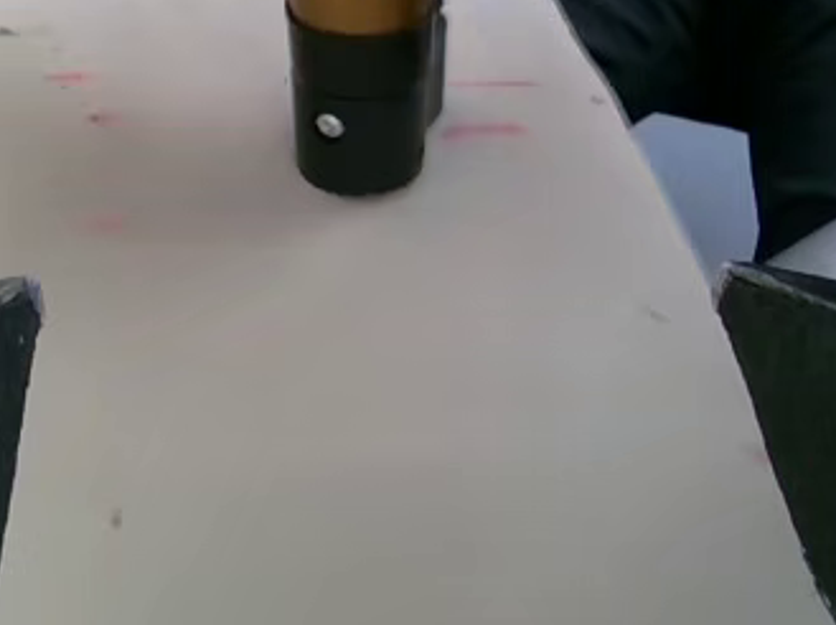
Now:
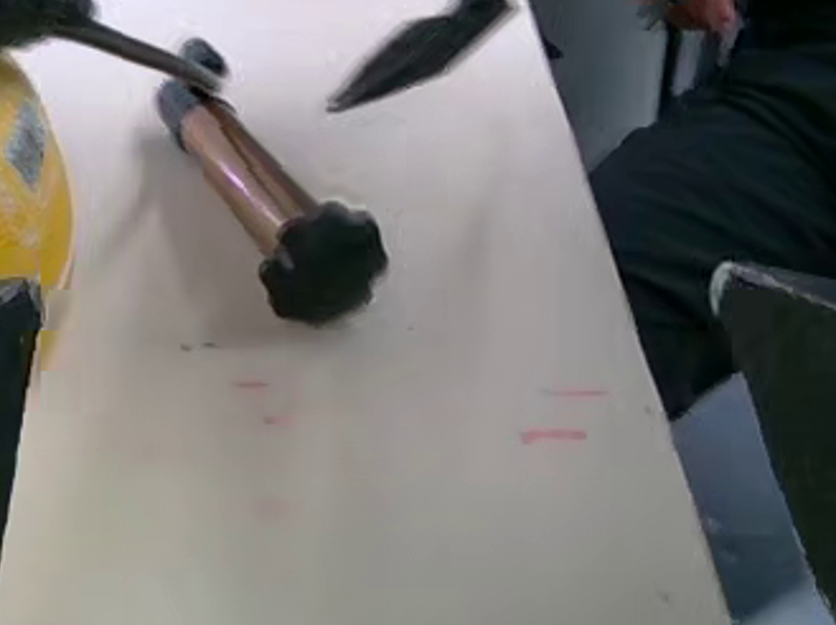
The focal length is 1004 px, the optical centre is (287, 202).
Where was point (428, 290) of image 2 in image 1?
out of view
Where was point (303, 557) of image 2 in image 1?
[149, 278]
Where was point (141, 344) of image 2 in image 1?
out of view
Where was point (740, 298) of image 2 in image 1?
on the gripper
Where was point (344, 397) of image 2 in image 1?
[193, 92]
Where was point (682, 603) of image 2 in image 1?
[645, 303]
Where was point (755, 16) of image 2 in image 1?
out of view
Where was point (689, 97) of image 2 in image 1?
out of view
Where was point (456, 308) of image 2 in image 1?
out of view
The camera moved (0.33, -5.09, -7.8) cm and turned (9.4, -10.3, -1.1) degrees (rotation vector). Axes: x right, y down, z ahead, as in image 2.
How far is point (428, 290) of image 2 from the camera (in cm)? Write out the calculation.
Match in image 1: out of view, so can't triangulate
Depth ≈ 37.7 cm
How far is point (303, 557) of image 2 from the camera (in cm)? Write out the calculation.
Match in image 1: (149, 278)
Lens distortion: small
Corrected for the turn = (149, 278) rotated by (-9.4, 10.3, 1.1) degrees = (326, 445)
Disparity in y = 445 − 557 = -112 px
Pixels from centre = 445 − 202 = 243 px
Depth = (focal length × move down − pixels from centre × move ahead) / disparity = (1004 × (-5.09) − 243 × (-7.8)) / (-112) = (-5110.36 − (-1895.4)) / (-112) = -3214.96 / (-112) = 28.7 cm
